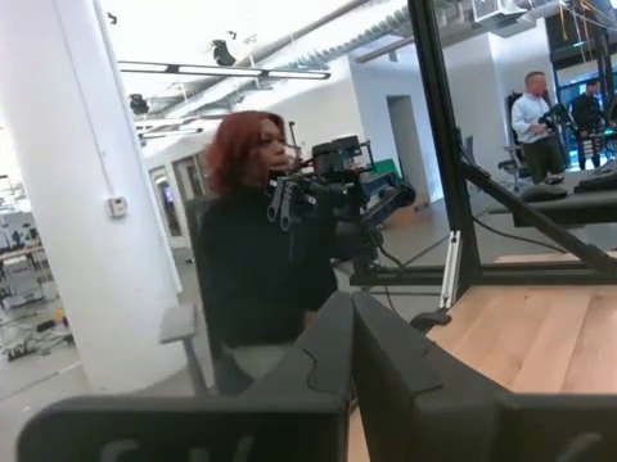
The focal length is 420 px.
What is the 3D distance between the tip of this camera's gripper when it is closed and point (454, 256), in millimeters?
694

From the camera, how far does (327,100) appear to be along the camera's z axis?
5318 millimetres

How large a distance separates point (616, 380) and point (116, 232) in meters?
2.517

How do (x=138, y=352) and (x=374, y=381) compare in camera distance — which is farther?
(x=138, y=352)

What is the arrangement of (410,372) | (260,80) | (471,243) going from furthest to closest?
(260,80) → (471,243) → (410,372)

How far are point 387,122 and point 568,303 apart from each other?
511.7 centimetres

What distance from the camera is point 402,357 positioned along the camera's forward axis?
0.069m

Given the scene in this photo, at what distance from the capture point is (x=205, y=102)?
16.733 ft

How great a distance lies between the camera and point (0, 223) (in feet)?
14.697

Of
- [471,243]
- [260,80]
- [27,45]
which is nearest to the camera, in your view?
[471,243]

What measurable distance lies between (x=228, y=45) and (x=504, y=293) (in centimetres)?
472.6

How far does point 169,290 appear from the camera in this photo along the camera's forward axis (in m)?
2.694

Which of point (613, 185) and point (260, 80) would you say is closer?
point (613, 185)

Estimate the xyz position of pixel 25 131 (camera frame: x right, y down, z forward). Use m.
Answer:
(-1.569, -0.552, 2.316)

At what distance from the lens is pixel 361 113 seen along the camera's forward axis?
5.321 m

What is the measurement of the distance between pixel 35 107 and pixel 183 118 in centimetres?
285.9

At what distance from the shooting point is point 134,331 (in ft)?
8.330

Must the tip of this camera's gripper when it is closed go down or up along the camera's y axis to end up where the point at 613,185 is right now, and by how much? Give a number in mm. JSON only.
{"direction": "up", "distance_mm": 130}

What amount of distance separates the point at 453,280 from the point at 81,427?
0.752m

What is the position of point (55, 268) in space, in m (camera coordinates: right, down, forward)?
(-1.471, 0.221, 2.435)

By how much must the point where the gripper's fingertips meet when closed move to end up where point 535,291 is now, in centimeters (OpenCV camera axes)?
(36.6, 8.3, 57.5)

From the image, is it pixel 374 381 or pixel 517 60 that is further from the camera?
pixel 517 60

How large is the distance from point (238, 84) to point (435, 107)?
15.764 feet

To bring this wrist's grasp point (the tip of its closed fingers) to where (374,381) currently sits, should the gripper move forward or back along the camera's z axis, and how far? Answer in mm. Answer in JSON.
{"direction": "back", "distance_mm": 28}

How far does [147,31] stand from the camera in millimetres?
3953

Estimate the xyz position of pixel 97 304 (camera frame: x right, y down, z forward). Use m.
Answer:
(-1.255, 0.439, 2.484)

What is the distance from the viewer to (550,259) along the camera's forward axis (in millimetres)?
757
